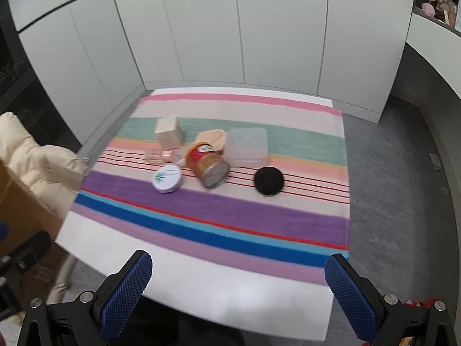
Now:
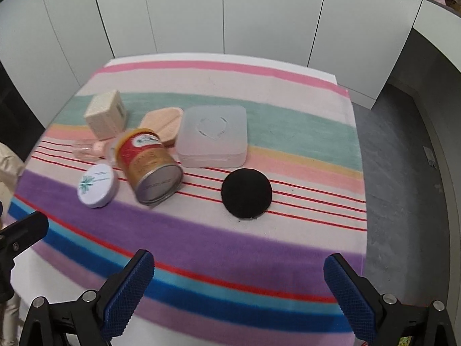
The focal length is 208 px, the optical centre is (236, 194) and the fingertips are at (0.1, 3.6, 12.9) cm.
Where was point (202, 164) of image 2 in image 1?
[241, 164]
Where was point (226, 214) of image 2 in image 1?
[256, 193]
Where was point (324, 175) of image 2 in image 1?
[320, 170]
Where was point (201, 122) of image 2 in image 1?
[239, 139]
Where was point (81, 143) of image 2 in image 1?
[148, 152]
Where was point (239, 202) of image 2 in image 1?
[264, 186]
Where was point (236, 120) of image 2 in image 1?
[261, 137]
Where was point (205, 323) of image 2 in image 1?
[244, 258]
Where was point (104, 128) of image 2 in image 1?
[169, 141]
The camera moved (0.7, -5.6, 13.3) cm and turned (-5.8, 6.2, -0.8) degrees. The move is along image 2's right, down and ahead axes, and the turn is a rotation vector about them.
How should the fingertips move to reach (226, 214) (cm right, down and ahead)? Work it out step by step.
In image 1: (256, 193)
Lens distortion: small
Corrected for the turn = (256, 193) rotated by (5.8, -6.2, 0.8) degrees = (234, 172)
Disparity in y = 172 - 214 = -42 px
Pixels from centre = 172 - 194 = -22 px
Depth = (focal length * move down - pixels from centre * move ahead) / disparity = (208 * (-5.6) - (-22) * 13.3) / (-42) = (-1164.8 - (-292.6)) / (-42) = -872.2 / (-42) = 20.8 cm
Right of the camera = (x - centre x) * depth / focal length = (226 - 236) * 20.8 / 208 = -1.0 cm
Down from the camera = (y - centre y) * depth / focal length = (214 - 194) * 20.8 / 208 = 2.0 cm
Offset = (right, down, depth) - fingertips = (-1.0, 2.0, 20.8) - (0.1, 3.6, 12.9) = (-1.1, -1.6, 7.9) cm
Would closing now pinch that exact spot? no
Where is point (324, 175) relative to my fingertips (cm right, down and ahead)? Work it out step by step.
In image 1: (320, 170)
Lens distortion: small
Corrected for the turn = (320, 170) rotated by (5.8, -6.2, 0.8) degrees = (296, 151)
Disparity in x = 296 - 324 = -28 px
Pixels from centre = 296 - 236 = 60 px
Depth = (focal length * move right - pixels from centre * move ahead) / disparity = (208 * 0.7 - 60 * 13.3) / (-28) = (145.6 - 798) / (-28) = -652.4 / (-28) = 23.3 cm
Right of the camera ≈ 10.5 cm
Down from the camera ≈ -2.2 cm
Offset = (right, down, depth) - fingertips = (10.5, -2.2, 23.3) - (0.1, 3.6, 12.9) = (10.4, -5.8, 10.4) cm
Would closing now pinch that exact spot? no
